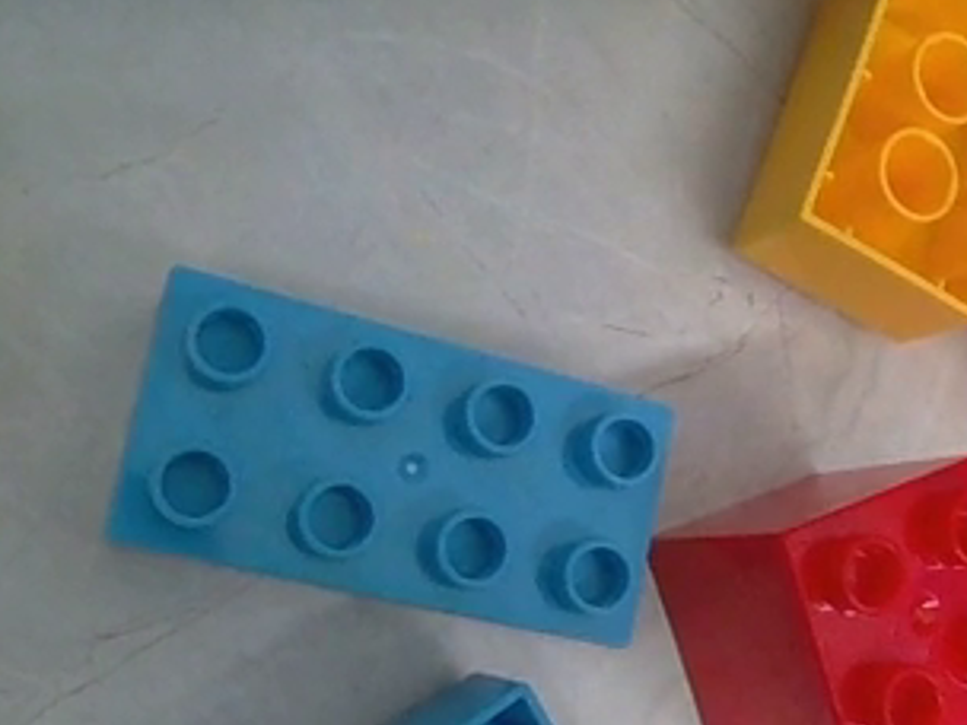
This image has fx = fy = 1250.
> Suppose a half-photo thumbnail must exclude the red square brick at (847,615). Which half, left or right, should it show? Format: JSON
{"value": "left"}
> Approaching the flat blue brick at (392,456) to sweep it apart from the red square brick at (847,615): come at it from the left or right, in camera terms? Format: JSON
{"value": "right"}
